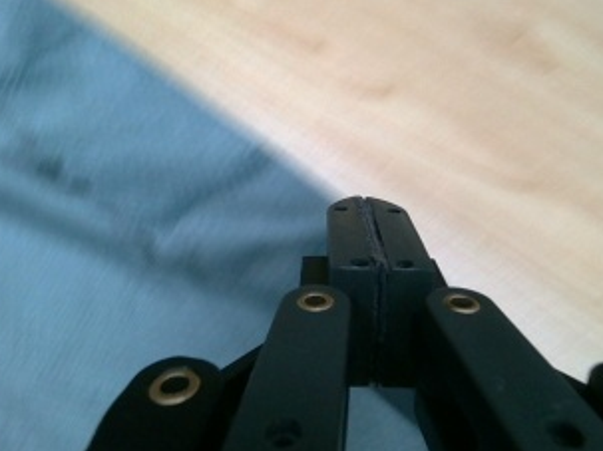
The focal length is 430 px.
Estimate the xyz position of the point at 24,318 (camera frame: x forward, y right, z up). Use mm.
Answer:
(107, -66, -22)

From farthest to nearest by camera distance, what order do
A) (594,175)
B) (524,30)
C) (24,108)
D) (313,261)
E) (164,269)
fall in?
(524,30) → (594,175) → (24,108) → (164,269) → (313,261)

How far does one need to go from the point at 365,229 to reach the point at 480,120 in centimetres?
10.7

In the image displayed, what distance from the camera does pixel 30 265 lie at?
0.115m

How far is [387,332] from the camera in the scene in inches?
3.11

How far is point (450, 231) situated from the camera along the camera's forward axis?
15.0 cm

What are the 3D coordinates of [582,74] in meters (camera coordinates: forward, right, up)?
(0.188, 0.129, 0.069)

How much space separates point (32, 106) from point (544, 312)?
0.592 feet

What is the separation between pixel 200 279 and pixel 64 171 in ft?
0.173

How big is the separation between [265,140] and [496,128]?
0.307 ft

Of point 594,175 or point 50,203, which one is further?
point 594,175

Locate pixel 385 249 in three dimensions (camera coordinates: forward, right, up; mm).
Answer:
(85, 17, -5)

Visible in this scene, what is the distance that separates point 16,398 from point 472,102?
7.05 inches

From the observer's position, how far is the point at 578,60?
0.192 m

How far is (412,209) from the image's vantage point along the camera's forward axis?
0.152 metres

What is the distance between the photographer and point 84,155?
0.132m

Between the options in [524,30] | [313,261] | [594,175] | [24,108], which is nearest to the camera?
[313,261]

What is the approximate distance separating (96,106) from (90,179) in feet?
0.104

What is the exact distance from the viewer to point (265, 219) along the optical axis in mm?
131

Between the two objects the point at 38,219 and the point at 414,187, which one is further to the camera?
the point at 414,187

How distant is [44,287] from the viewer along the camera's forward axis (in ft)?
0.367

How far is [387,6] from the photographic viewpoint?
0.196m
